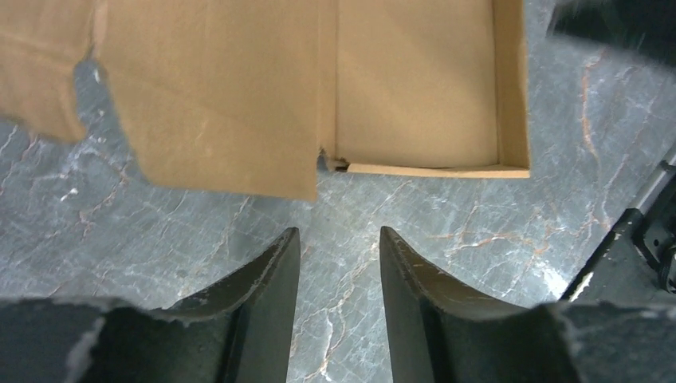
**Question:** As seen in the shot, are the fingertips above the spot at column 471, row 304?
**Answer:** Yes.

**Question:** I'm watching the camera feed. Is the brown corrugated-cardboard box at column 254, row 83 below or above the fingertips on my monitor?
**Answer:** In the camera image, the brown corrugated-cardboard box at column 254, row 83 is above the fingertips.

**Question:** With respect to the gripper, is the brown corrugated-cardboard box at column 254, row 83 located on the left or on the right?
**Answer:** Left!

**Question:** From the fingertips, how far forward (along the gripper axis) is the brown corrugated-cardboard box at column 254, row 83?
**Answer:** That'd be 60mm.

